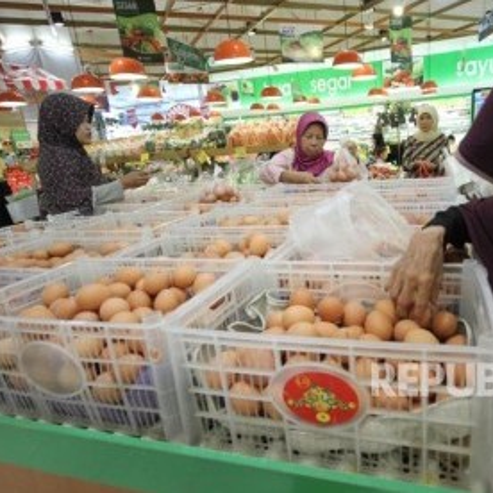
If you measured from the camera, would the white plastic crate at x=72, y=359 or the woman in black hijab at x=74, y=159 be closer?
The white plastic crate
